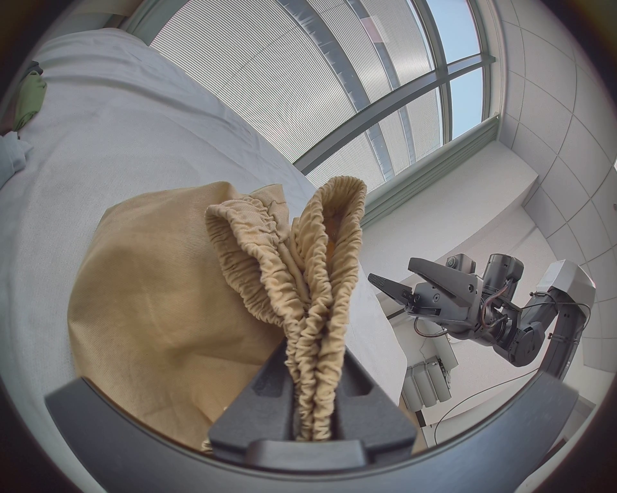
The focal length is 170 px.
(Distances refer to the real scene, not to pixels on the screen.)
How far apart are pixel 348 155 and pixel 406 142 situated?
0.659m

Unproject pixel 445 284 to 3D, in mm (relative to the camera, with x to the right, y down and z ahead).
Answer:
(117, 32, 116)

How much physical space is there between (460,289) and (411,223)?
194.6 centimetres

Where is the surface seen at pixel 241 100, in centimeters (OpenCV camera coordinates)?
(-41.1, -90.1, 76.7)

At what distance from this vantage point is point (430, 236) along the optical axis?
1.573 metres

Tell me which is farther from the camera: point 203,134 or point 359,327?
point 359,327

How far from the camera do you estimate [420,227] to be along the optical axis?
1.653 m

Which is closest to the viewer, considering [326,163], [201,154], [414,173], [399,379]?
[201,154]

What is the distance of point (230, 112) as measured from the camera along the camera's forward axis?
0.629m

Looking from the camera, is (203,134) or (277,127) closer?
(203,134)

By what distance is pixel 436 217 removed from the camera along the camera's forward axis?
1.572 m

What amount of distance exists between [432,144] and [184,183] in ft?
7.366

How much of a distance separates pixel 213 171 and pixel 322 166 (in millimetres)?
1175

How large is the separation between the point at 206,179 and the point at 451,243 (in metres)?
2.072

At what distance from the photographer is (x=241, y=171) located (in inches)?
15.78

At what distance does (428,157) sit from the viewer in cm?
137.7

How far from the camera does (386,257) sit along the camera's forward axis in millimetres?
1785

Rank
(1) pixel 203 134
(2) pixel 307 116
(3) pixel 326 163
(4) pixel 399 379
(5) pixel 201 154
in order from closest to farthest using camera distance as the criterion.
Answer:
(5) pixel 201 154, (1) pixel 203 134, (4) pixel 399 379, (2) pixel 307 116, (3) pixel 326 163

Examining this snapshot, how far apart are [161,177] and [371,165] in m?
1.645

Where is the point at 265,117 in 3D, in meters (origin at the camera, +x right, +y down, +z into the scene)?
(-0.285, -0.864, 0.919)

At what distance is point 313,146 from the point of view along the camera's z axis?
1215 mm

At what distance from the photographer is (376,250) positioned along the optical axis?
73.12 inches

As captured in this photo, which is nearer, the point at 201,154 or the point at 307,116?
the point at 201,154
